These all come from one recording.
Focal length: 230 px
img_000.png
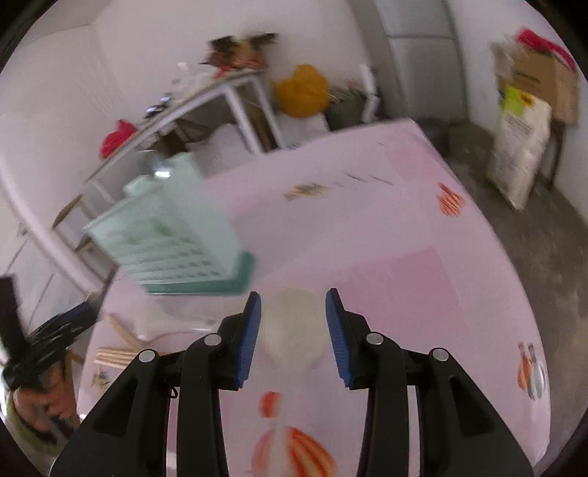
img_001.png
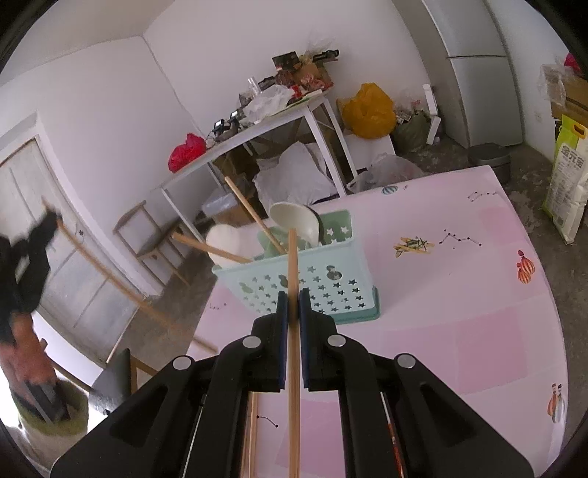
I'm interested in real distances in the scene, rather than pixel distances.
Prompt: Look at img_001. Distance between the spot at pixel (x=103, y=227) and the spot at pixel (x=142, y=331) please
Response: Straight line: 87.7 cm.

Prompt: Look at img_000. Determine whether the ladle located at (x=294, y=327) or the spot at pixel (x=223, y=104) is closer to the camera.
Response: The nearer one is the ladle located at (x=294, y=327).

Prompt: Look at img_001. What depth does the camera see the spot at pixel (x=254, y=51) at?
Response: 156.8 cm, roughly.

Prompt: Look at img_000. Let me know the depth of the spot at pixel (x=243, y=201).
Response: It's roughly 38.0 cm from the lens.

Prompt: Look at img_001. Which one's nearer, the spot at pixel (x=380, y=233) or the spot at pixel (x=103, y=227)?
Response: It's the spot at pixel (x=380, y=233).

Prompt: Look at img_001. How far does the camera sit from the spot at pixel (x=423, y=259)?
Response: 31.0 cm or so.

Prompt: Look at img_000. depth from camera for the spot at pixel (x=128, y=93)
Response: Estimated at 159.9 cm.

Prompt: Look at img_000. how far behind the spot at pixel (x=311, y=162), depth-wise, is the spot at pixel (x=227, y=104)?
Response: 120.6 cm.

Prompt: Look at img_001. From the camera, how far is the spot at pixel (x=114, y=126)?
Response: Its depth is about 139.1 cm.

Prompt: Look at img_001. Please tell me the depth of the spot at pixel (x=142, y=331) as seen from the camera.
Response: Close to 139.0 cm.

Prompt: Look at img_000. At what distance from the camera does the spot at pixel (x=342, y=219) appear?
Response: The camera is 26.1 cm from the spot at pixel (x=342, y=219).

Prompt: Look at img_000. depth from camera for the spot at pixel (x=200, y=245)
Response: Roughly 19.1 cm.

